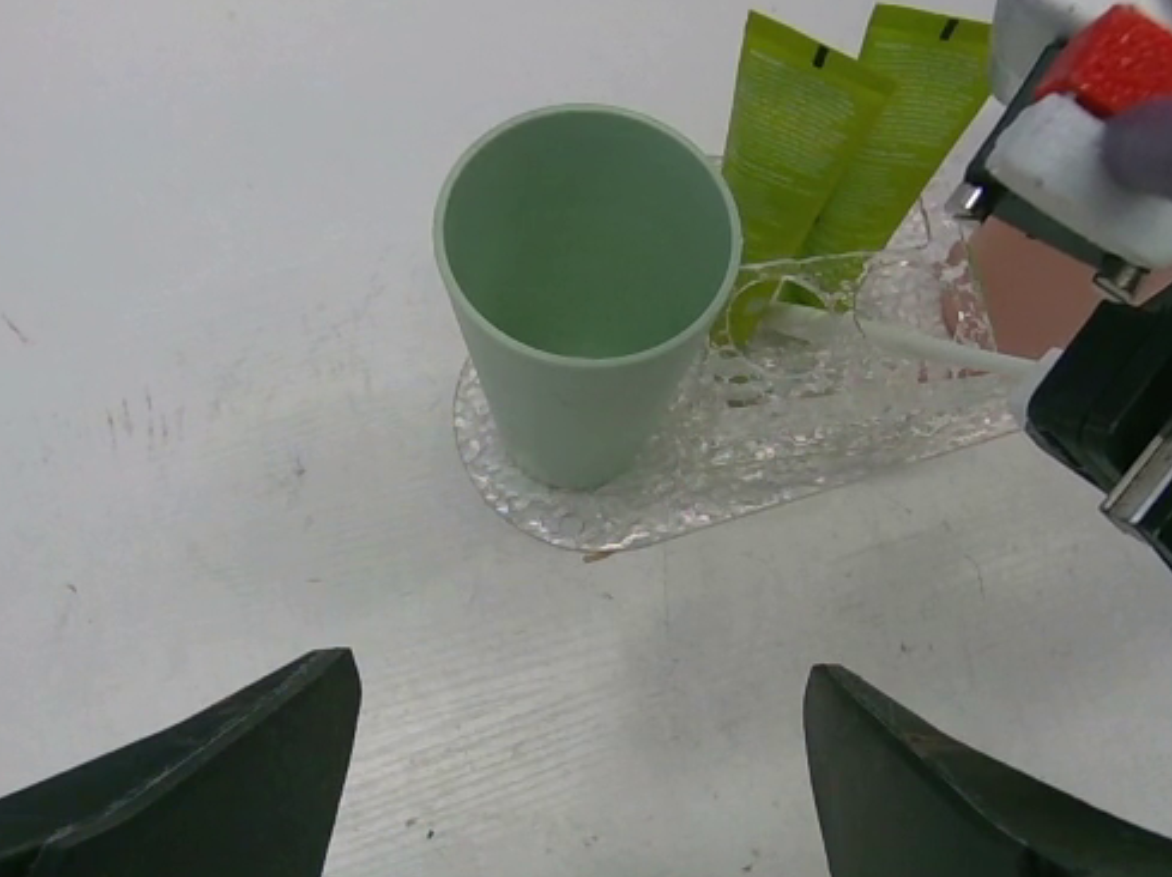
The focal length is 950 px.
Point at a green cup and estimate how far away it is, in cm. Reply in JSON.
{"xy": [590, 298], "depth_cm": 35.5}
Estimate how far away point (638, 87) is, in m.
0.44
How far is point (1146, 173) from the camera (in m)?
0.09
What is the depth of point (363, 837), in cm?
34.3
